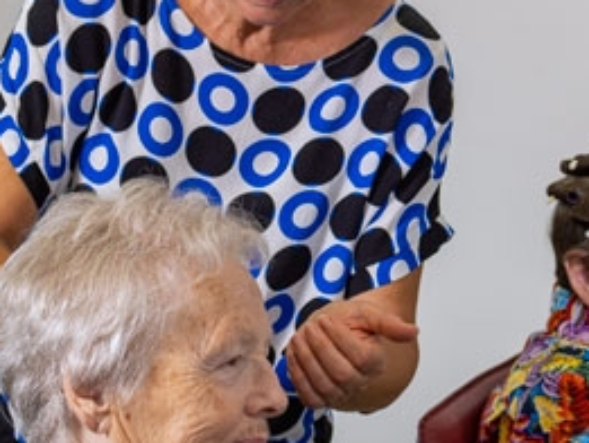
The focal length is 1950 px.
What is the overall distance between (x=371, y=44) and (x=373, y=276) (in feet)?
0.86

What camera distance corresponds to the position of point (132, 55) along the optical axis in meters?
2.20

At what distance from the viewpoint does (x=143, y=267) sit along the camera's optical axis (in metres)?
1.76

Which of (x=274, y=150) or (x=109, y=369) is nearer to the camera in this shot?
(x=109, y=369)

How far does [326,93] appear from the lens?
221 cm

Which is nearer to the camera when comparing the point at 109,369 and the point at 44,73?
the point at 109,369

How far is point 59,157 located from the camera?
2219 millimetres

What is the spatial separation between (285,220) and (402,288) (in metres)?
0.15

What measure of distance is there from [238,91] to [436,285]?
1604mm

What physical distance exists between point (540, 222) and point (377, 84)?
1.51m

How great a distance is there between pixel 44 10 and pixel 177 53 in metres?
0.15

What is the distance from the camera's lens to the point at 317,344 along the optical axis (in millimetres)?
1950

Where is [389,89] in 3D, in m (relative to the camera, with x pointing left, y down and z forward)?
(-0.11, -0.15, 2.22)

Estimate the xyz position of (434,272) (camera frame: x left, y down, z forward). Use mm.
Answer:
(-269, 97, 3754)

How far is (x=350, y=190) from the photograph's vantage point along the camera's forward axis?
2.22 meters

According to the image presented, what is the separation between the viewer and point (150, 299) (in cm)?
174

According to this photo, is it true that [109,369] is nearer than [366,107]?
Yes

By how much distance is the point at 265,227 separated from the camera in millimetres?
2212

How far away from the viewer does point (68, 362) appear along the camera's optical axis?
1.75 m

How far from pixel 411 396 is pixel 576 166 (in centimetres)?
140

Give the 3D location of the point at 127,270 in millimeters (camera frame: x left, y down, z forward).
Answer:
(146, 43, 1753)
